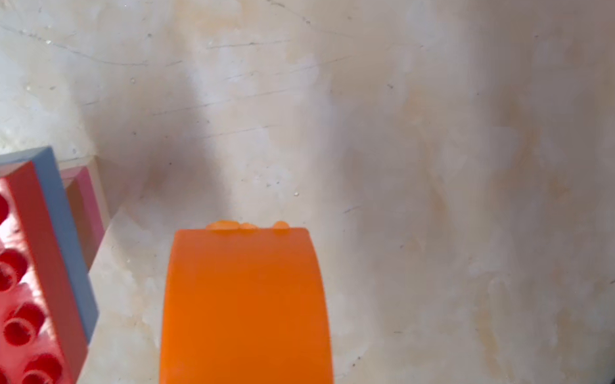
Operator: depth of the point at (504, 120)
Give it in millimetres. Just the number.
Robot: 257
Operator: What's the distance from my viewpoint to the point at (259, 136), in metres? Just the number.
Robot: 0.219
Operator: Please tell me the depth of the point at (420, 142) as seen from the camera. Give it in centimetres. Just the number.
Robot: 24.6
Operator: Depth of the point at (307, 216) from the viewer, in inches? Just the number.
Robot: 9.4
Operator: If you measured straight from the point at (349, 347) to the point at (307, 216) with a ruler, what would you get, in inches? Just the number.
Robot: 3.3
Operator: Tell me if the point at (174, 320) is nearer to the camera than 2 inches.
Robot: nope
